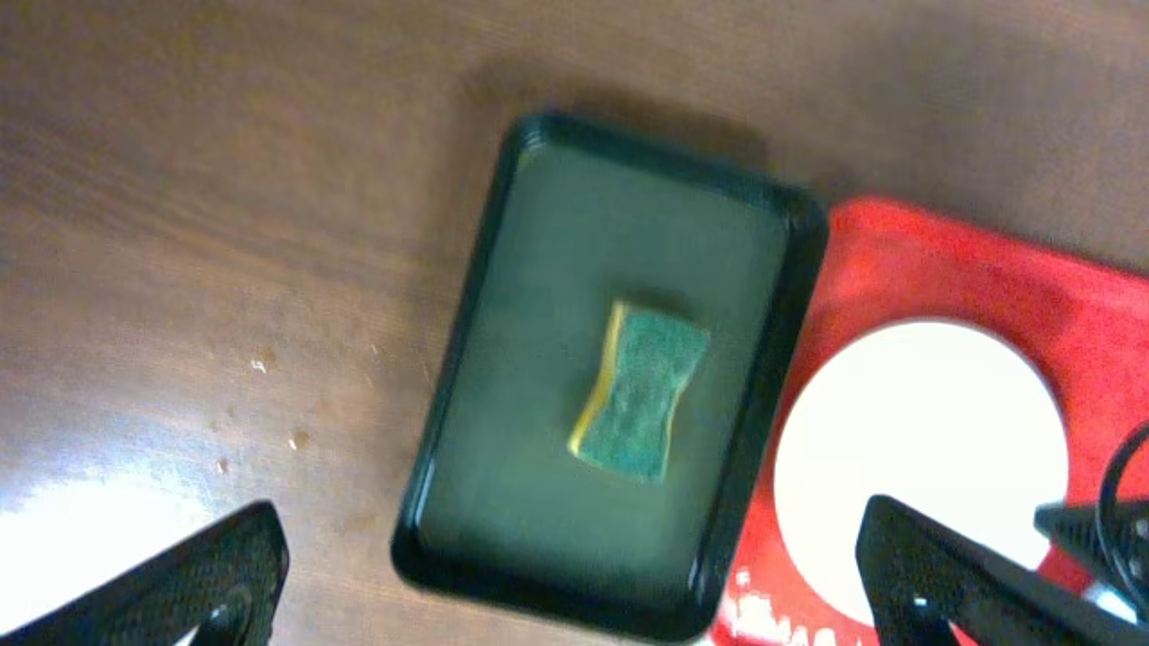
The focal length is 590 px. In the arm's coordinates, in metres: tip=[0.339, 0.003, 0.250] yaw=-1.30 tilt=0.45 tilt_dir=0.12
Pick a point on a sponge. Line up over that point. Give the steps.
Sponge: at (656, 343)
Where the gripper would land: (542, 374)
Error right in the picture ~ 0.064 m
Error up in the picture ~ 0.021 m
Picture right, in the arm's axes = (cos(yaw), sin(yaw)) = (cos(-1.30), sin(-1.30)) = (0.267, -0.964)
Picture up, in the arm's axes = (-sin(yaw), cos(yaw)) = (0.964, 0.267)
Move = error right * picture right + error up * picture up = 0.064 * (0.267, -0.964) + 0.021 * (0.964, 0.267) = (0.037, -0.056) m
Target = tip + move = (0.339, 0.003) + (0.037, -0.056) = (0.376, -0.053) m
Distance to move = sqrt(0.037**2 + (-0.056)**2) = 0.067 m
Lined up before moving (within 0.02 m)? 0.067 >= 0.02, so no
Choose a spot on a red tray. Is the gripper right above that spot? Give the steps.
Red tray: at (916, 266)
Where the gripper would land: (542, 374)
Error right in the picture ~ 0.237 m
Error up in the picture ~ 0.069 m
Picture right, in the arm's axes = (cos(yaw), sin(yaw)) = (cos(-1.30), sin(-1.30)) = (0.267, -0.964)
Picture up, in the arm's axes = (-sin(yaw), cos(yaw)) = (0.964, 0.267)
Move = error right * picture right + error up * picture up = 0.237 * (0.267, -0.964) + 0.069 * (0.964, 0.267) = (0.130, -0.210) m
Target = tip + move = (0.339, 0.003) + (0.130, -0.210) = (0.469, -0.207) m
Distance to move = sqrt(0.130**2 + (-0.210)**2) = 0.247 m
Lined up (within 0.02 m)? 0.247 >= 0.02, so no
